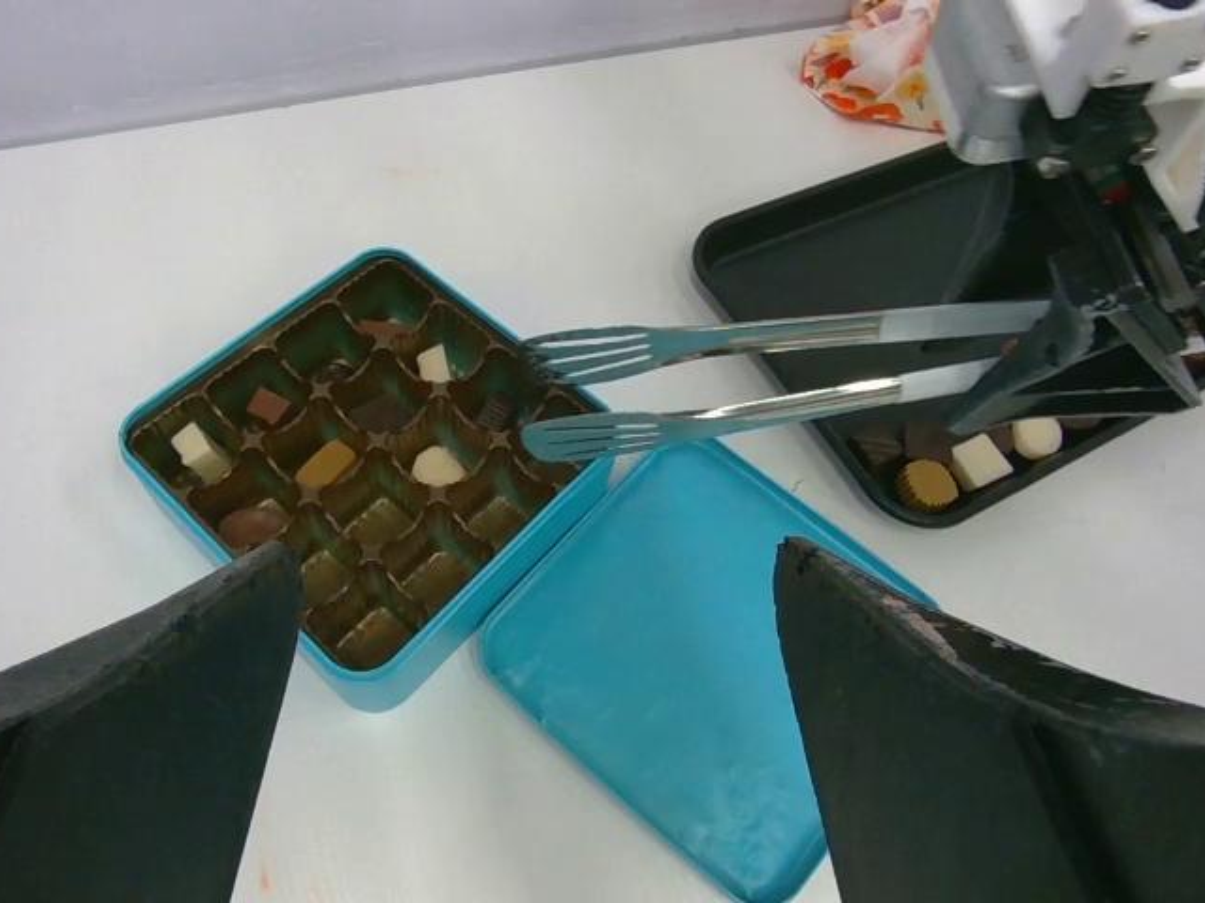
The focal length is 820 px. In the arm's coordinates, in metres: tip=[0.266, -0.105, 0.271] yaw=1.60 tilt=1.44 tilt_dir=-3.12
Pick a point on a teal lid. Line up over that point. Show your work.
Teal lid: at (629, 638)
Going straight down, the gripper lands at: (509, 794)
Gap right in the picture ≈ 0.059 m
Gap up in the picture ≈ 0.072 m
Picture right, in the arm's axes = (cos(yaw), sin(yaw)) = (cos(1.60), sin(1.60)) = (-0.029, 1.000)
Picture up, in the arm's axes = (-sin(yaw), cos(yaw)) = (-1.000, -0.029)
Move = gap right × picture right + gap up × picture up = 0.059 × (-0.029, 1.000) + 0.072 × (-1.000, -0.029) = (-0.074, 0.057) m
Target = tip + move = (0.266, -0.105) + (-0.074, 0.057) = (0.192, -0.048) m
Distance to move = √((-0.074)² + 0.057²) = 0.093 m
Lined up to begin with (within 0.02 m)? 0.093 ≥ 0.02, so no
